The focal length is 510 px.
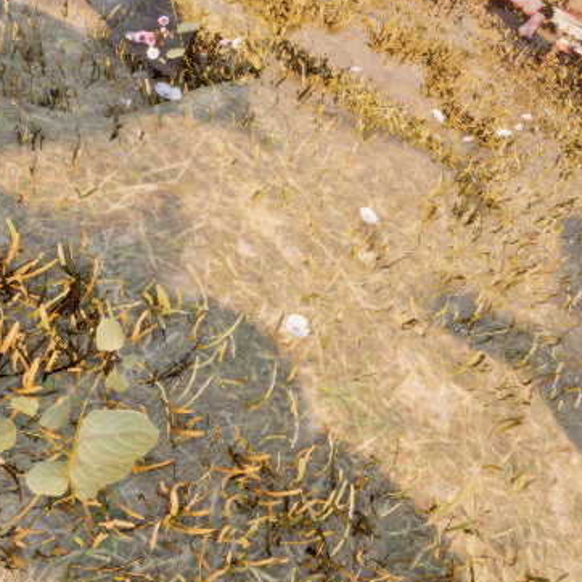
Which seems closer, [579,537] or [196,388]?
[196,388]

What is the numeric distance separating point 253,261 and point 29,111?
95.3 inches

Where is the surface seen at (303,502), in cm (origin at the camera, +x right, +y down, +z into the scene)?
(8, 135, 329)

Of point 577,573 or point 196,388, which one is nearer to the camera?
point 196,388

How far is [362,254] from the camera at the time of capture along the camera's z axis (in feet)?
17.5

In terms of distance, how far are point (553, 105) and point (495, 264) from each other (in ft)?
21.0

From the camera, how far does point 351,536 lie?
11.8ft

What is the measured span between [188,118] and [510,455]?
459 centimetres

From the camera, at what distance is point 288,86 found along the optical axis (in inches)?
265

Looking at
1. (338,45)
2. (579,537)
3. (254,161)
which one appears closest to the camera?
(579,537)

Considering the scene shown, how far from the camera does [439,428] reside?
14.5 feet

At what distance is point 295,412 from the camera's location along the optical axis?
12.6 feet

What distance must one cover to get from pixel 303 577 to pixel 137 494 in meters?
1.19

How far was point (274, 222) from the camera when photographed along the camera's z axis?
5.06 m

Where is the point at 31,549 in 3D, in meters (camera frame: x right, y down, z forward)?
(-1.43, 1.43, 2.94)

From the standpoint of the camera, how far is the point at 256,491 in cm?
341

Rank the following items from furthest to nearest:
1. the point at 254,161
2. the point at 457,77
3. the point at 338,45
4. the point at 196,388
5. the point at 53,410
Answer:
the point at 457,77, the point at 338,45, the point at 254,161, the point at 196,388, the point at 53,410

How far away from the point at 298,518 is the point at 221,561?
0.53 metres

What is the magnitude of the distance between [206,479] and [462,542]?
2021 mm

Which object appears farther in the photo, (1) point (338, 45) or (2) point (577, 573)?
(1) point (338, 45)

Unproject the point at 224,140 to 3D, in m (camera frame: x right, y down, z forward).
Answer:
(-0.70, -1.60, 5.49)

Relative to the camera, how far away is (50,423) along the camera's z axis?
87.8 inches

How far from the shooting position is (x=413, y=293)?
536cm
